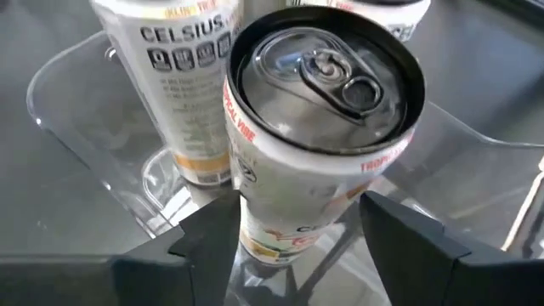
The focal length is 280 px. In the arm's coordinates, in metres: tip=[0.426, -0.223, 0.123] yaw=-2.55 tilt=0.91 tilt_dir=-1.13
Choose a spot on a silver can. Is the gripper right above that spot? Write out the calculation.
Silver can: at (323, 110)
Spot straight below the gripper: (300, 203)
Error right in the image ≈ -0.005 m (as if seen from straight overhead; perspective puts the point's pixel right of the landing spot)
Error up in the image ≈ 0.007 m
Image right, in the arm's axes = (cos(yaw), sin(yaw)) = (cos(-2.55), sin(-2.55)) = (-0.830, -0.558)
Image up, in the arm's axes = (-sin(yaw), cos(yaw)) = (0.558, -0.830)
Move = error right × image right + error up × image up = -0.005 × (-0.830, -0.558) + 0.007 × (0.558, -0.830) = (0.008, -0.003) m
Goal = tip + move = (0.426, -0.223) + (0.008, -0.003) = (0.434, -0.226) m
Distance to move = √(0.008² + (-0.003)²) = 0.009 m
Lined up (within 0.02 m)? 0.009 < 0.02, so yes
